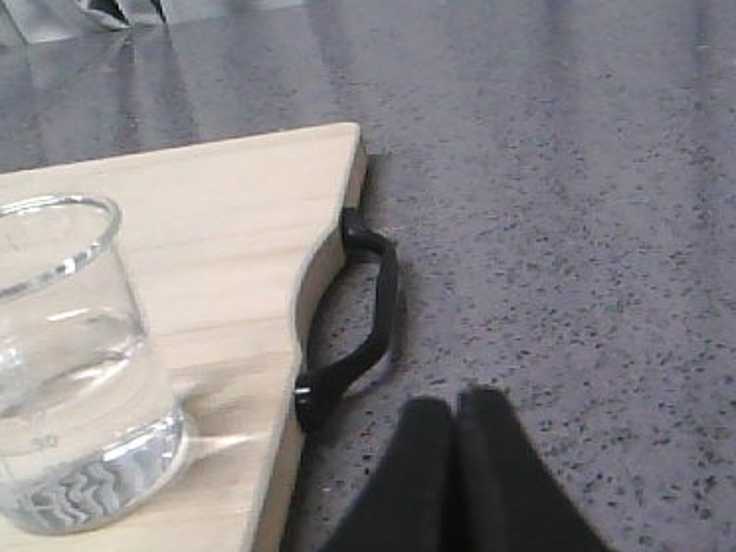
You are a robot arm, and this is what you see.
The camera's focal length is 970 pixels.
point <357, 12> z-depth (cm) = 67.9
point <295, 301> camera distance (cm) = 29.5
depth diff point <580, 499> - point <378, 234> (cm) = -14.2
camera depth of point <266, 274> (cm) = 31.4
